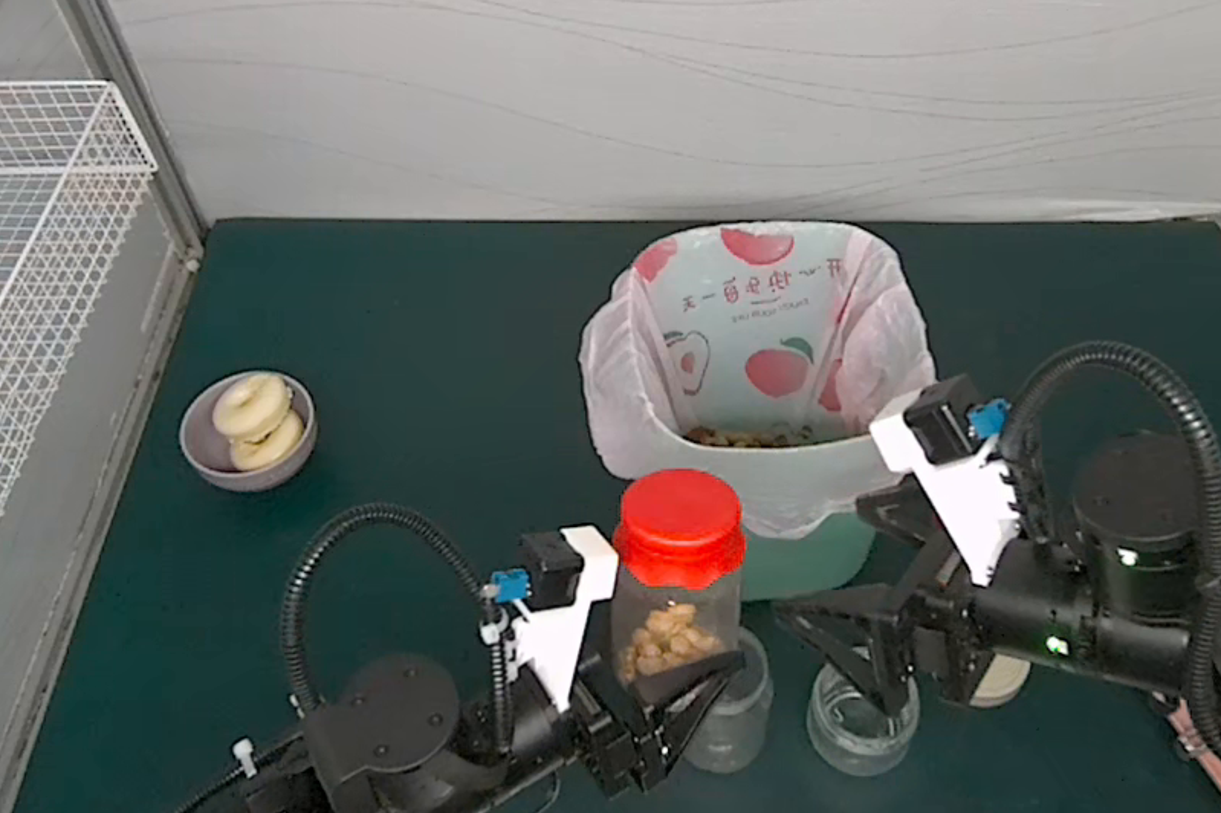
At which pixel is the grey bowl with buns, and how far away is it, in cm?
(249, 431), 98.5 cm
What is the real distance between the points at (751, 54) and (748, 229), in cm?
31.0
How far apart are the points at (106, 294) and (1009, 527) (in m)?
0.594
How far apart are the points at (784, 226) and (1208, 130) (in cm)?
58.3
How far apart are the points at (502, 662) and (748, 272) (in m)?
0.423
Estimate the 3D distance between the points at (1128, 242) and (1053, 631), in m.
0.834
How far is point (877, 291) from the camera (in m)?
0.853
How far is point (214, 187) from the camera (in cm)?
121.9
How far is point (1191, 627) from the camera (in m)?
0.455
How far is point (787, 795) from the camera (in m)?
0.880
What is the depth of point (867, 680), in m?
0.541
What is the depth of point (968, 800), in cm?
86.6
